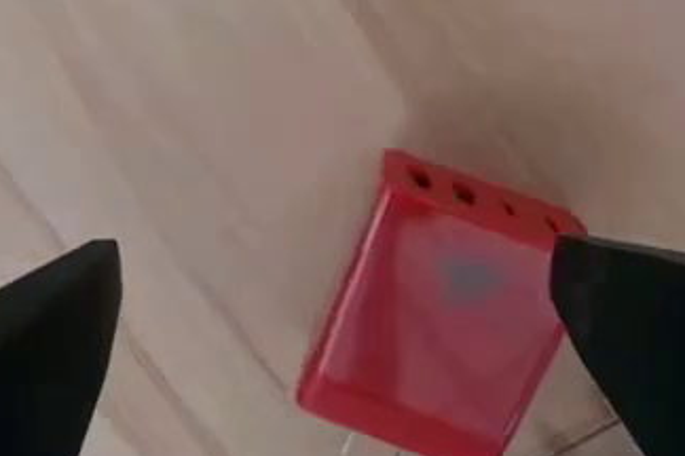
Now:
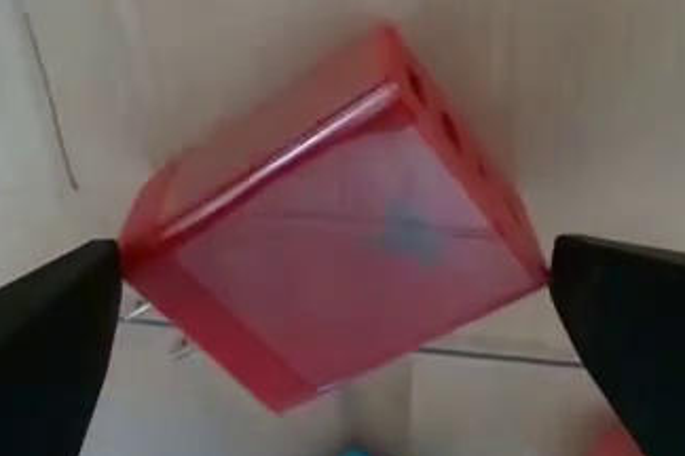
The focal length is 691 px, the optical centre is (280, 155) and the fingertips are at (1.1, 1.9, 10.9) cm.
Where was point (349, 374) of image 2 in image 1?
[517, 412]
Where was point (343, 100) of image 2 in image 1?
[373, 211]
